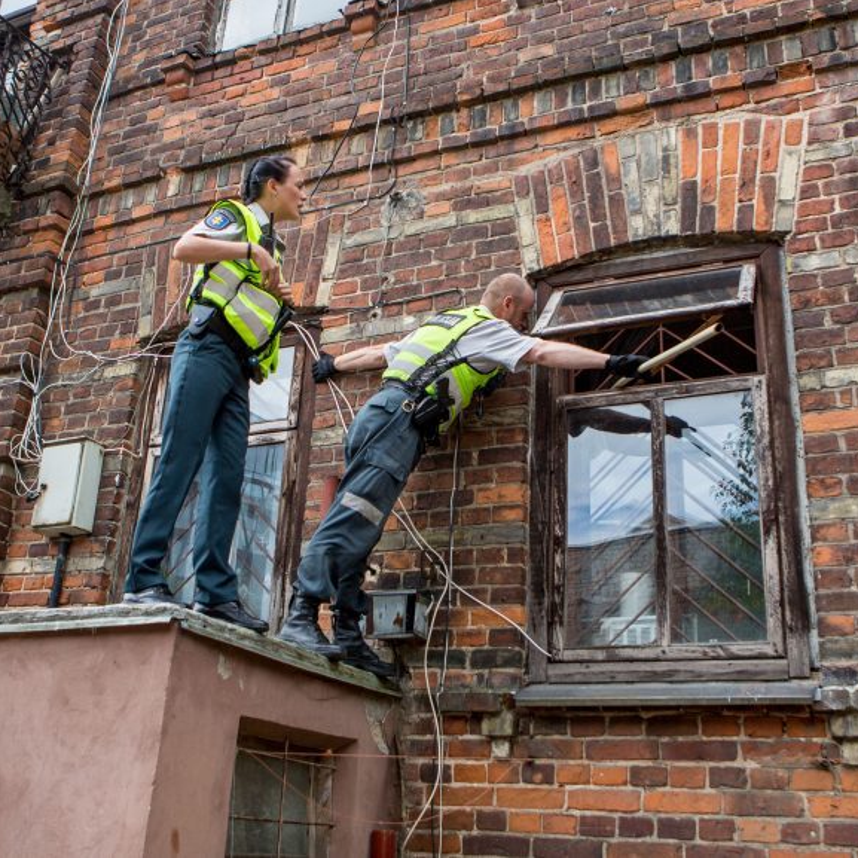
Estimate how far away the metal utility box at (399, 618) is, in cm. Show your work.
Edge pixels: (367, 616), (428, 615)
Real size ~ 25.9 cm
Size in pixels = sqrt((428 - 367)**2 + (616 - 615)**2) = 61 px
Focal length ~ 1090 px
Distance from the camera = focal length * real size / size in pixels = 1090 * 25.9 / 61 = 462.8 cm
